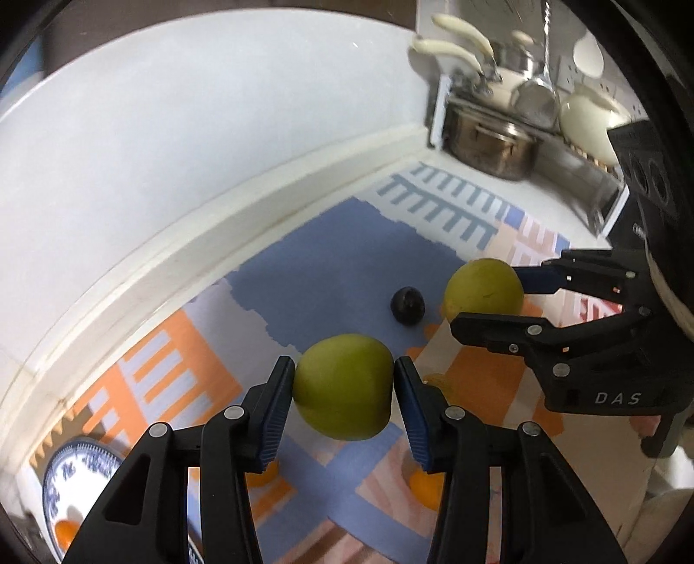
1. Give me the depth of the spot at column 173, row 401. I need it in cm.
That's 16.3 cm.
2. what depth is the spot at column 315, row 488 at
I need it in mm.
Around 135 mm.
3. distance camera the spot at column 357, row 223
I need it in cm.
Approximately 29.1 cm.
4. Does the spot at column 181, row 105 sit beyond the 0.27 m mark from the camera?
nope
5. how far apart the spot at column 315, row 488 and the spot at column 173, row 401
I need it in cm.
It comes to 12.3 cm.
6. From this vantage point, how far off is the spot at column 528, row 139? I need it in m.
Maybe 0.325 m.
